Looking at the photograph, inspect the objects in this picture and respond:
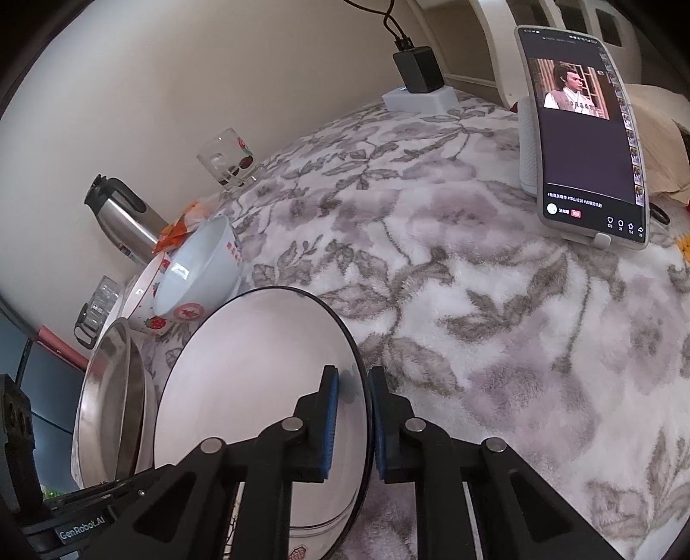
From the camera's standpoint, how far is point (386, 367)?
0.421ft

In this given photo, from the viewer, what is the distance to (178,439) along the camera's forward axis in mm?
153

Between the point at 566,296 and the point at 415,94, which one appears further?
the point at 415,94

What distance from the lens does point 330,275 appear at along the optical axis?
18.3 centimetres

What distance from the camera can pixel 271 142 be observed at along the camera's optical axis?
47.3 centimetres

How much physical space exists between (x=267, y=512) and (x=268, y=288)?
0.444 ft

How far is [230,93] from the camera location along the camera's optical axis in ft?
1.226

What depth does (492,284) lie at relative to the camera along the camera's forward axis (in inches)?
4.88

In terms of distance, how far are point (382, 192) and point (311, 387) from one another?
0.162 m

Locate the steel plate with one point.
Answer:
(112, 400)

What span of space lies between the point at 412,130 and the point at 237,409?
332 millimetres

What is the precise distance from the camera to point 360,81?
38.9cm

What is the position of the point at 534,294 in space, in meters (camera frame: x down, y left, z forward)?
(-0.005, -0.092, 0.109)

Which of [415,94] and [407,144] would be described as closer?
[407,144]

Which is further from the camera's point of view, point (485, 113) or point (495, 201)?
point (485, 113)

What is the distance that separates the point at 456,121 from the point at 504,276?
0.232 m

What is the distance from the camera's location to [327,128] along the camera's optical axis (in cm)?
41.1

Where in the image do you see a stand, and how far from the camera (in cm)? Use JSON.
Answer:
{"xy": [528, 149], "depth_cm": 11.2}

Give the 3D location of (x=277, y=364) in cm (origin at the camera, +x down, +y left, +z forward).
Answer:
(3.7, 4.4, 15.4)
